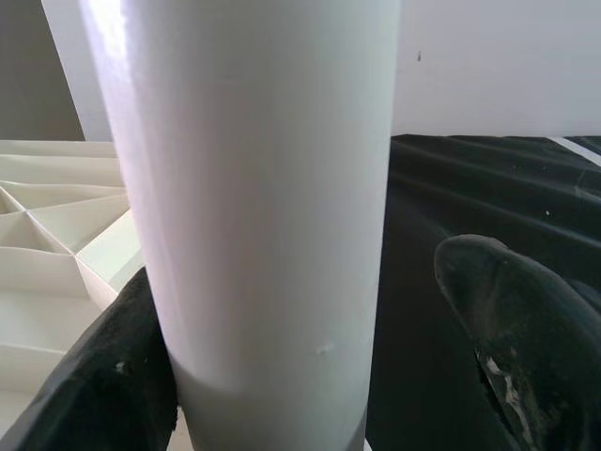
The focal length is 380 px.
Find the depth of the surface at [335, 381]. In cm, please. The surface at [335, 381] sits about 6.6 cm away.
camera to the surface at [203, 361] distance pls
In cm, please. I'd estimate 6.1 cm.
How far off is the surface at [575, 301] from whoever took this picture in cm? Around 6.5 cm.
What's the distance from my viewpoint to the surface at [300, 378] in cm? 6.2 cm.
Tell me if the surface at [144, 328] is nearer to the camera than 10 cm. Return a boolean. true
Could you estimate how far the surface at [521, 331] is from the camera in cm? Looks like 6.7 cm.
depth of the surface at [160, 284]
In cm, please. Approximately 6.0 cm.
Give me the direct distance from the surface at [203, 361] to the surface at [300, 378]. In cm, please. I'd say 1.6 cm.
